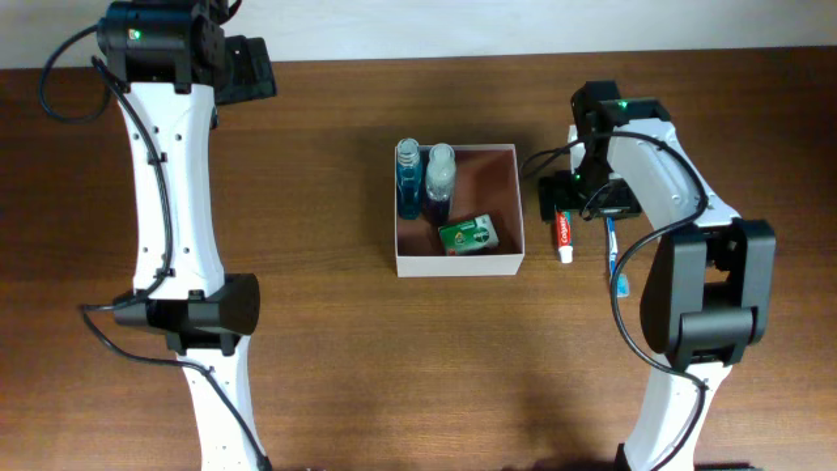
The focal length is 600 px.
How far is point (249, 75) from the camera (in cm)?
65.4
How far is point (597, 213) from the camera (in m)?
0.843
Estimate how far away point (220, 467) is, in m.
0.651
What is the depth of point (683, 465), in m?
0.654
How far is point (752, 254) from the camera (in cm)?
51.6
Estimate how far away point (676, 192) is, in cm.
56.6
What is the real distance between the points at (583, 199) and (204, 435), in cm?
56.0
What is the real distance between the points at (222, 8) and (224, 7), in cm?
0.3
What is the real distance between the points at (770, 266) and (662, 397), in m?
0.172
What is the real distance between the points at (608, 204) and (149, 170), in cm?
59.8
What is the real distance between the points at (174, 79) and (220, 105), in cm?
18.9
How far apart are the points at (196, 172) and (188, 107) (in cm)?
5.5
